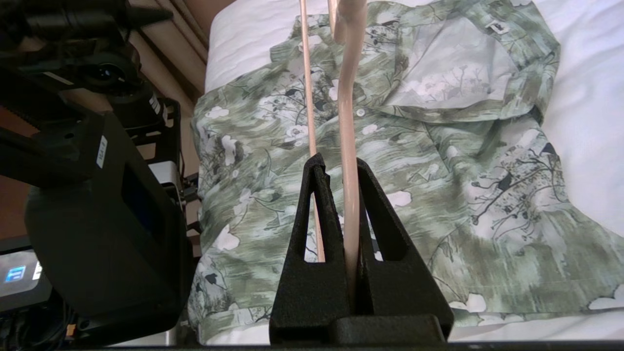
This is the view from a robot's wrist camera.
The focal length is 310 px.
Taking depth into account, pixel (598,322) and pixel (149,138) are 71.4 cm apart.
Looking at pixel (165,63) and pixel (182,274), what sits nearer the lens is pixel (182,274).
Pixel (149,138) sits 64.7 cm from the camera.
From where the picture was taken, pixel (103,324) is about 42.0 cm away.
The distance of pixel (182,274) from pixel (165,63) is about 124.8 cm.
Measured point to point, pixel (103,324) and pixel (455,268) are 44.7 cm apart.
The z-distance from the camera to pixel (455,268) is 29.5 cm.
